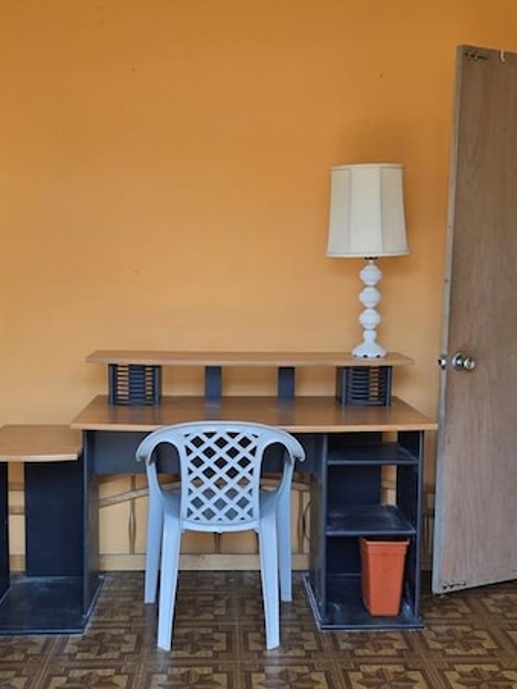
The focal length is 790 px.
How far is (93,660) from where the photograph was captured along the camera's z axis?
264cm

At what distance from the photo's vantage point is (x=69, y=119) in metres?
3.33

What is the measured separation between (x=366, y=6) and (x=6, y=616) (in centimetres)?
287

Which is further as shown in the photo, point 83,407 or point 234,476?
point 83,407

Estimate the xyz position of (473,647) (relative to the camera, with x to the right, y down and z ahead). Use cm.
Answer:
(77, 108, 277)

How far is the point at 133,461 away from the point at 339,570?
3.33ft

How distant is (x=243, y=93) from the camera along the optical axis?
11.1 ft

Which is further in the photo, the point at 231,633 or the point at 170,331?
the point at 170,331

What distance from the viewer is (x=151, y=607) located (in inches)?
121

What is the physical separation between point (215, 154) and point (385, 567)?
6.01 feet

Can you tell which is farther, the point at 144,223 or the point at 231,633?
the point at 144,223

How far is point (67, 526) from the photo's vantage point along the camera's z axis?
3288 mm

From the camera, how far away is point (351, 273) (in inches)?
137

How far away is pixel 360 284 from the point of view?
348cm

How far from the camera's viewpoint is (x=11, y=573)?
11.0 feet

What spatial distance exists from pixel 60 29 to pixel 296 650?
8.60 ft

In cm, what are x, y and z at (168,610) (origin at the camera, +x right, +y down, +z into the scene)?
(-32, 94, 274)

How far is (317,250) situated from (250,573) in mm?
1451

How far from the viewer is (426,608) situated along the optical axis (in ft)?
10.2

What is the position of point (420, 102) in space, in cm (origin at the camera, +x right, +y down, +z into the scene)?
(69, -103, 343)

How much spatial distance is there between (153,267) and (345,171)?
3.00ft
